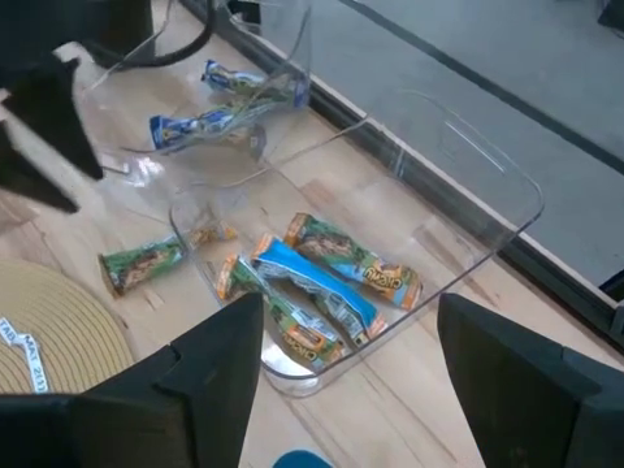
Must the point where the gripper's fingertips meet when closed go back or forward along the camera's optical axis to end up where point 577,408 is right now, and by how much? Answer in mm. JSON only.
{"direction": "back", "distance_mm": 50}

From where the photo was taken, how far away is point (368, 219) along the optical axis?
0.436m

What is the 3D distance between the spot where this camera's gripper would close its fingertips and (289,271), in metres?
0.256

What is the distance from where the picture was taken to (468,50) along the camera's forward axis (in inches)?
85.64

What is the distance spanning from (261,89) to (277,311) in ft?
1.054

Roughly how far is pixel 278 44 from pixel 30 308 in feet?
1.450

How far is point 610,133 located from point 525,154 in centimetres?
44.1

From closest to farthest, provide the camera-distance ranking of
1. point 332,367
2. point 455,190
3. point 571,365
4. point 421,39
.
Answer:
point 571,365
point 332,367
point 455,190
point 421,39

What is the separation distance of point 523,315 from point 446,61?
203.5 cm

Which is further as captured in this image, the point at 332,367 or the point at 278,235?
the point at 278,235

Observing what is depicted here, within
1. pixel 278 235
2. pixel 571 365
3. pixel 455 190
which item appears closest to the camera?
pixel 571 365

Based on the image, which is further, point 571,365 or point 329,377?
point 329,377

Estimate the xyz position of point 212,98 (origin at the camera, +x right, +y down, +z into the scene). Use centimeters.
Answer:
(-12.4, -17.0, 52.8)

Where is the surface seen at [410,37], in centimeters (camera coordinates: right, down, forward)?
(52.0, -104.4, 223.4)

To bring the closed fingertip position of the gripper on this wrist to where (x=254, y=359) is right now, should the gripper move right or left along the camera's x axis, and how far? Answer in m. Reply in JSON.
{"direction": "left", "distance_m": 0.024}

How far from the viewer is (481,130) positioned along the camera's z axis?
1.858 m

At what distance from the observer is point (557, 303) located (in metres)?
0.390

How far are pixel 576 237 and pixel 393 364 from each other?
1508mm

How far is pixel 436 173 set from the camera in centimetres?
46.5

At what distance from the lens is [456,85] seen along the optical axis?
2.025 m

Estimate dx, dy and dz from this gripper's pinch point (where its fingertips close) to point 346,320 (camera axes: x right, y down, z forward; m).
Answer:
(0.018, 0.052, 0.242)

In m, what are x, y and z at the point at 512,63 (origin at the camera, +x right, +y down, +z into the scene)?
(1.013, -0.862, 2.119)

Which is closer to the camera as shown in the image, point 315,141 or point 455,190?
point 455,190

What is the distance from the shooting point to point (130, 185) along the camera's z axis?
0.448 meters

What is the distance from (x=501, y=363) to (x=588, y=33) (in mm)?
2886

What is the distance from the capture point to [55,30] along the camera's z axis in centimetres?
22.3

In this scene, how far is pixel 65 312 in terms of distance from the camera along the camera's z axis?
36.5 centimetres
